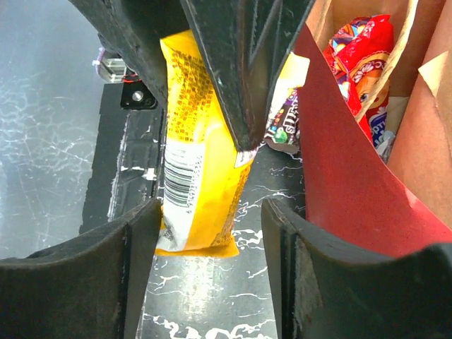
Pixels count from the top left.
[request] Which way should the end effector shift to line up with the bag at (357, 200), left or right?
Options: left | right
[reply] right
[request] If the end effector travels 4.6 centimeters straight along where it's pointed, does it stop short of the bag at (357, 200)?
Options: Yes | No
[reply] No
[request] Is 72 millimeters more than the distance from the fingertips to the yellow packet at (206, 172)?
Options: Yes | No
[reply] Yes
